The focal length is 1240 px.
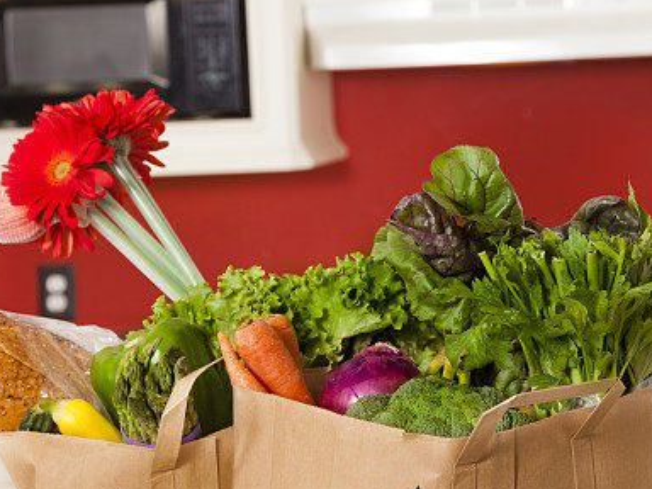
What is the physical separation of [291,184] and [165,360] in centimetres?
203

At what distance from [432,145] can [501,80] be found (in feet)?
0.69

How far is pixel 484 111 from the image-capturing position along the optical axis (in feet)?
8.89

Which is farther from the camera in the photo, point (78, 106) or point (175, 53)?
point (175, 53)

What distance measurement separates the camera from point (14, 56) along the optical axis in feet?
8.09

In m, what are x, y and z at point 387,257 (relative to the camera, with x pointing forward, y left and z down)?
(0.77, -0.04, 0.01)

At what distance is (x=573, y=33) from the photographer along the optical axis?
2.37 meters

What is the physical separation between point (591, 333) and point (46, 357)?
361 mm

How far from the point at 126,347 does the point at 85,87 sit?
178cm

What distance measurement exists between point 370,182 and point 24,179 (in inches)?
79.7

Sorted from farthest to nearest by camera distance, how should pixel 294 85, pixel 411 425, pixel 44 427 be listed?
pixel 294 85, pixel 44 427, pixel 411 425

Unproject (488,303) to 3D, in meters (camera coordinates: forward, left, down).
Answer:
(0.72, -0.09, 0.03)

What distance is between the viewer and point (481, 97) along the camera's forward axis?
8.88 feet

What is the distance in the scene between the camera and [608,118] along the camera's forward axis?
2671mm

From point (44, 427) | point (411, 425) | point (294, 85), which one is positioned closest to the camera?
point (411, 425)

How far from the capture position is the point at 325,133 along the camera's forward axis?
8.79ft

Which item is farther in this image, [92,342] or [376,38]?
[376,38]

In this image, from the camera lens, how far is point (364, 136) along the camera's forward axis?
2759 mm

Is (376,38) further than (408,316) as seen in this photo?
Yes

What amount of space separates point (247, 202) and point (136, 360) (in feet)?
6.72

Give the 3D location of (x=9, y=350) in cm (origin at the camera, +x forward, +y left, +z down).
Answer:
(82, 20, 7)

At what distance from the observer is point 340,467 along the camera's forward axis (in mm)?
697

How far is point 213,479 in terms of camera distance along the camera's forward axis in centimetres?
78
